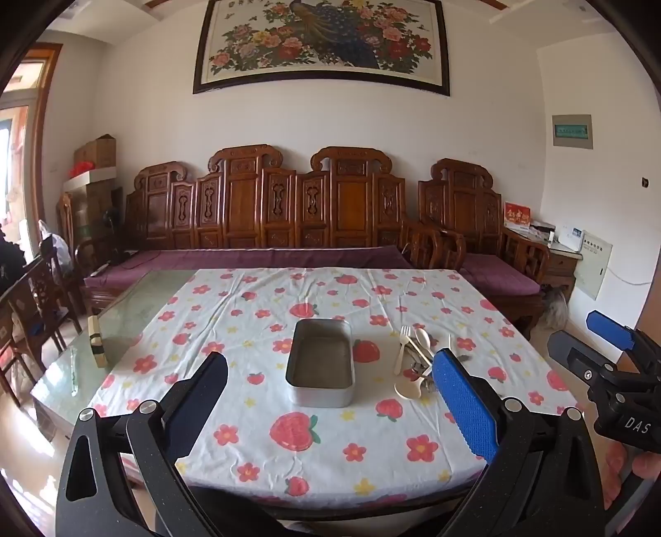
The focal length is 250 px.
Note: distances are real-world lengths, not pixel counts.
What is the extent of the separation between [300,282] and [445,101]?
5.331 ft

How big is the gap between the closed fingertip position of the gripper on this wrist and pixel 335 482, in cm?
29.5

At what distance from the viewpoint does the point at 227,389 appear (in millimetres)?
432

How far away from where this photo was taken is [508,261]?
4.812 ft

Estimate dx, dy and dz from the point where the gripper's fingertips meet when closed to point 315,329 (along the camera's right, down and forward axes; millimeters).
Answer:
(-34, 77, 455)

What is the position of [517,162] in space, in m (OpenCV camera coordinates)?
(1.508, -0.951, 1.463)

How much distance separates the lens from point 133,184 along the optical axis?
58.06 inches

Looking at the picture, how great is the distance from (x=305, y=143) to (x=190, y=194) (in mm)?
859

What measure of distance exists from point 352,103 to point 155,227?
5.365ft

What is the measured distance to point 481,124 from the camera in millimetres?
1370

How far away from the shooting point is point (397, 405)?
0.42m

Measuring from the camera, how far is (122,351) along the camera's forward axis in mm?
474

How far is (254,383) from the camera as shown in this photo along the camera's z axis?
1.497 feet

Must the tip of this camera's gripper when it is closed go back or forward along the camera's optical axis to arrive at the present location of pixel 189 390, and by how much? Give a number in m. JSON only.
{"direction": "back", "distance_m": 0.055}

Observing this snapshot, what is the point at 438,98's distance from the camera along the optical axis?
131.4 centimetres

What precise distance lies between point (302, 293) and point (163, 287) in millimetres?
537

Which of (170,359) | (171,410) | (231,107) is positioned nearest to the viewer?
(171,410)

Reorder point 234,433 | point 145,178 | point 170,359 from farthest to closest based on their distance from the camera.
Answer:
1. point 145,178
2. point 170,359
3. point 234,433

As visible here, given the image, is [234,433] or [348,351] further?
[348,351]

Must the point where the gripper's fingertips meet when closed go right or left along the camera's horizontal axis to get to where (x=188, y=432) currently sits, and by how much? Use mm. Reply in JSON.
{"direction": "left", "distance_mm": 50}

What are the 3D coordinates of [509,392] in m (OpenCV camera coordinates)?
(0.384, 0.238, 0.405)

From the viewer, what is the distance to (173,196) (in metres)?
1.49

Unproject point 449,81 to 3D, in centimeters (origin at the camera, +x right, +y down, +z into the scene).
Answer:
(85.7, -143.5, 124.6)

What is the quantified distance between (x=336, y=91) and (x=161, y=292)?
153.3cm

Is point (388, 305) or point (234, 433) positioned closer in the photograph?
point (234, 433)

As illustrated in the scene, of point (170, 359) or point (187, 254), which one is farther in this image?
point (187, 254)

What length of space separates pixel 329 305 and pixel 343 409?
14.38 inches
